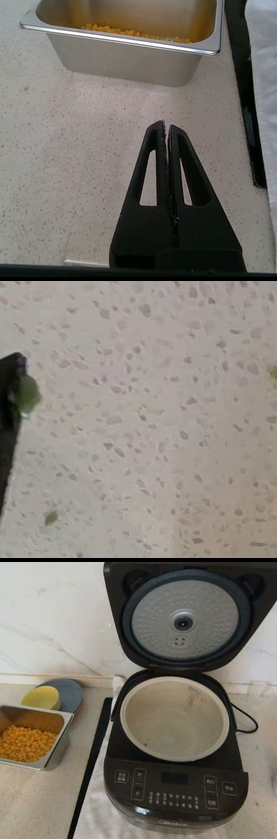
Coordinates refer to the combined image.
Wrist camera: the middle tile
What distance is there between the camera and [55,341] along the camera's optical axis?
22.5 centimetres

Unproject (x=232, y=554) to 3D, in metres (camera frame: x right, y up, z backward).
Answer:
(0.042, -0.060, -0.258)

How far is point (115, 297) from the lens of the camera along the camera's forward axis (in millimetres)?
209

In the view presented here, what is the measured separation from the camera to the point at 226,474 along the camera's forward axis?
23.8 centimetres

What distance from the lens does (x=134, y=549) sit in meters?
0.268

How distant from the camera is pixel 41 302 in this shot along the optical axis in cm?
21.8

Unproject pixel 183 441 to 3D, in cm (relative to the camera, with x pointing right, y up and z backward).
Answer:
(1.9, -0.9, -23.4)

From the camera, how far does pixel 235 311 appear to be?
199 millimetres

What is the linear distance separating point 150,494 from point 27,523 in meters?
0.065

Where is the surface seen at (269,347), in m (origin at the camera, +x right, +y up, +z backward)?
(0.047, 0.026, -0.206)

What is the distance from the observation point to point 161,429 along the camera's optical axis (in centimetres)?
23.4

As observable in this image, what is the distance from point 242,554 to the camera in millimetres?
257

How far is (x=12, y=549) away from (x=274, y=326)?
0.559 ft

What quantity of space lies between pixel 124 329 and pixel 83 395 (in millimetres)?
35

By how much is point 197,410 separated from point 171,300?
46 mm

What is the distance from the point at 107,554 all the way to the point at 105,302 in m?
0.124

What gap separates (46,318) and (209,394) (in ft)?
0.226

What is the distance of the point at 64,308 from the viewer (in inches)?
8.56
